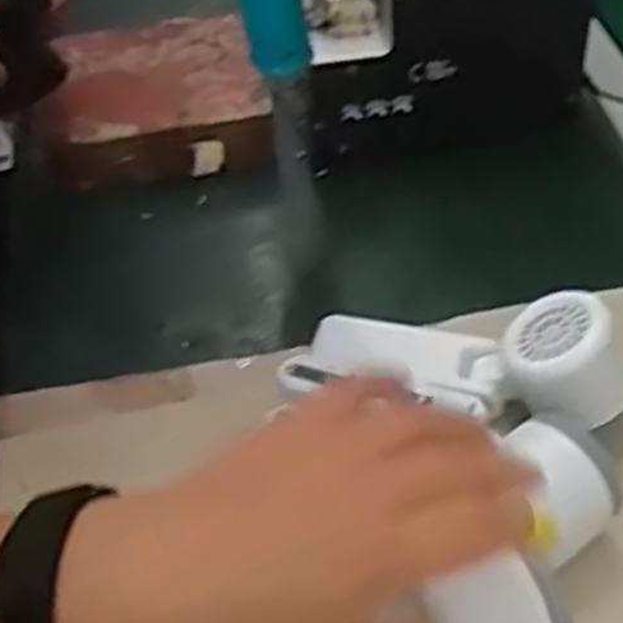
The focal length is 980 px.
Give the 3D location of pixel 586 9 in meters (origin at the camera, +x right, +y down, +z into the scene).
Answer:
(0.164, -0.180, 0.576)

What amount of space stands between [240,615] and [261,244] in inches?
13.69

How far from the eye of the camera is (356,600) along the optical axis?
0.997ft

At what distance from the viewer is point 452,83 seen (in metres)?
0.594

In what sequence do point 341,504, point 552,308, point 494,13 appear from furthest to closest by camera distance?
point 494,13 > point 552,308 > point 341,504

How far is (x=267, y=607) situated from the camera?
29.8 centimetres

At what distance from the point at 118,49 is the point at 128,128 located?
0.083m

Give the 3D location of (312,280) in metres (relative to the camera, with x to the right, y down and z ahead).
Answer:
(0.001, -0.020, 0.615)

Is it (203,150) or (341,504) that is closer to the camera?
(341,504)

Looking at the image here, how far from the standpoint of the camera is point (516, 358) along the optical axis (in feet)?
1.529

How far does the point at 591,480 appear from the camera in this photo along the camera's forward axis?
0.433 meters

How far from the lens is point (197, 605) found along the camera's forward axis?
0.296 meters

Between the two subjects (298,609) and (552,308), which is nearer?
(298,609)

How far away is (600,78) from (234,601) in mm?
450

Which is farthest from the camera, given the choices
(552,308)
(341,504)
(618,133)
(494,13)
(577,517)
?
(618,133)

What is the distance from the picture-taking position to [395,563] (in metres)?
0.307

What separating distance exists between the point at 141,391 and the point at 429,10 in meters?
0.267

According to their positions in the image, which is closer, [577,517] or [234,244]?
[577,517]

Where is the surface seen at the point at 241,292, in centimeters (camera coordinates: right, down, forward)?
(-4.2, -1.1, 60.5)

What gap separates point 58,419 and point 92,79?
24.5 centimetres

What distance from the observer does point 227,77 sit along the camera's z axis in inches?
24.82

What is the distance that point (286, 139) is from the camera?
61.5 centimetres

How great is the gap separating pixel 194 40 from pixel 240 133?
8.9 cm
